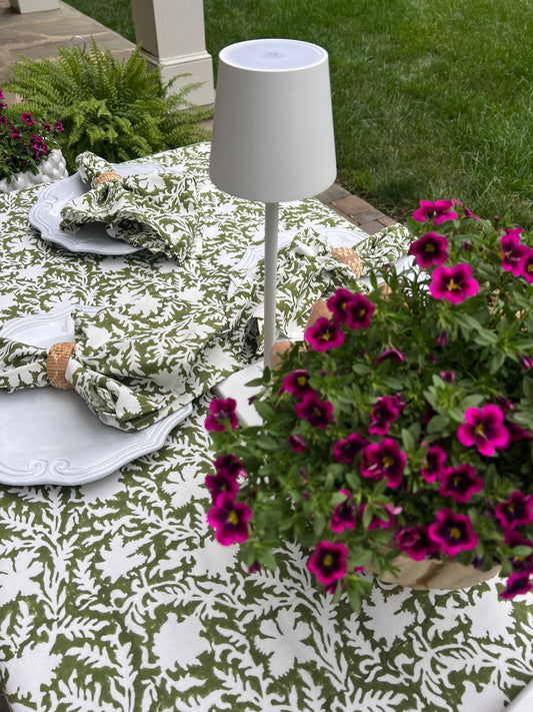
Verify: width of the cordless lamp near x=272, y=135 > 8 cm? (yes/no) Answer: Yes
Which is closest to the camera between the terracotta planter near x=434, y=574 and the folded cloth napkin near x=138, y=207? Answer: The nearer one is the terracotta planter.
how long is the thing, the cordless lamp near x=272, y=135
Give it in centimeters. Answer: That's around 33 cm.
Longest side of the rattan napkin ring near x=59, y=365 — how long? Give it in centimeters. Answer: It's 6 cm long.
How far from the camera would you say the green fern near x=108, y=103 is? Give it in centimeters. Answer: About 219 cm from the camera.
